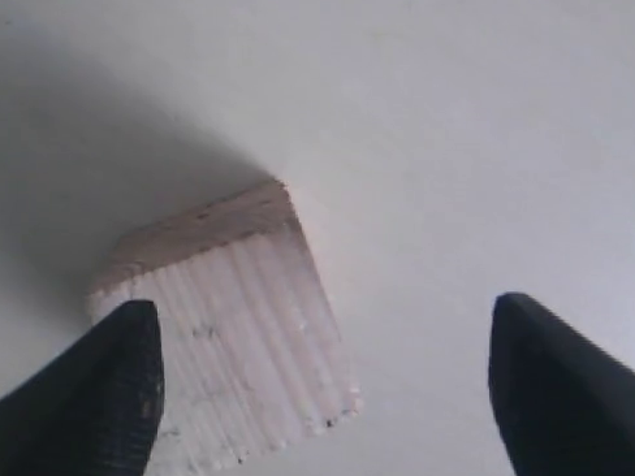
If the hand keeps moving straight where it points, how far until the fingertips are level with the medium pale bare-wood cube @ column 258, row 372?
22 mm
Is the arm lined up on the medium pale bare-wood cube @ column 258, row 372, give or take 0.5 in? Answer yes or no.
no
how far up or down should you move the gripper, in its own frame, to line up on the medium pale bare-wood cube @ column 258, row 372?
23 mm down
